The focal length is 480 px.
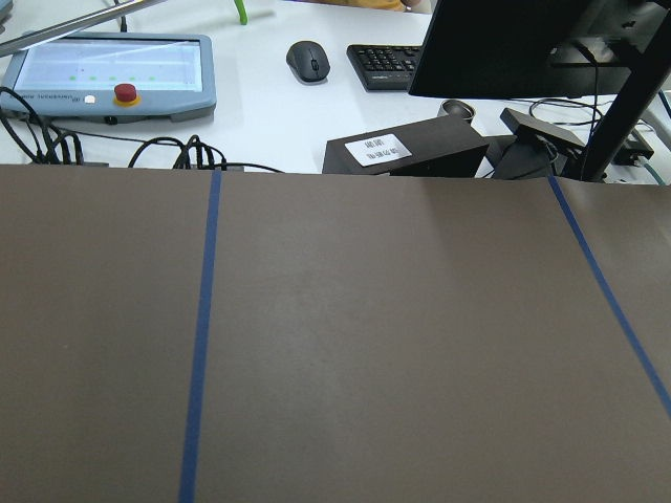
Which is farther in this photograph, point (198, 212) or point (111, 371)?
point (198, 212)

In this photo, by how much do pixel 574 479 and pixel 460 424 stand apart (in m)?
0.092

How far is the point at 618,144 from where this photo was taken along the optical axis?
0.646 m

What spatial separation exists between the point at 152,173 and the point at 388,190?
25.6 centimetres

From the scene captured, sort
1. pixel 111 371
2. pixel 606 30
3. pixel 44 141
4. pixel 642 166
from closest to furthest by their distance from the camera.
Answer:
pixel 111 371 → pixel 606 30 → pixel 44 141 → pixel 642 166

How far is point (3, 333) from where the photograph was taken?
37.2cm

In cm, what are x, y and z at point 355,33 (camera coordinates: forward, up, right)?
(98.4, 44.1, 4.1)

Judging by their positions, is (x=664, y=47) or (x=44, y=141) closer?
(x=664, y=47)

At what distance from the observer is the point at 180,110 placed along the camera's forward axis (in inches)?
28.06

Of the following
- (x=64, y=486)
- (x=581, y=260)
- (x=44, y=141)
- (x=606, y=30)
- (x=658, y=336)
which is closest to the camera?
(x=64, y=486)

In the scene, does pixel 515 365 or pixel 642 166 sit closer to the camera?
pixel 515 365

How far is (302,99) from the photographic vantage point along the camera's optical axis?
0.804 meters

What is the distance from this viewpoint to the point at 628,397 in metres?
0.423

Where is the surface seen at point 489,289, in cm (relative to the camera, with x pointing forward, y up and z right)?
(47.7, -4.0, 15.1)

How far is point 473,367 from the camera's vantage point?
0.418 m

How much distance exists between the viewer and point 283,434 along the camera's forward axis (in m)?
0.356

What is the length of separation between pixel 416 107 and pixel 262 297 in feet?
1.773

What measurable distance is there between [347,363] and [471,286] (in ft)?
0.510

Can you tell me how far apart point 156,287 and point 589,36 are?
1.906ft

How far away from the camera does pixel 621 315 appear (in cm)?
48.2

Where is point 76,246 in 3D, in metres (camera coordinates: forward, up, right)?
(0.434, 0.003, -0.233)

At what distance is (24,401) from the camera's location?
34.2 cm

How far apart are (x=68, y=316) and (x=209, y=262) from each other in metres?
0.121
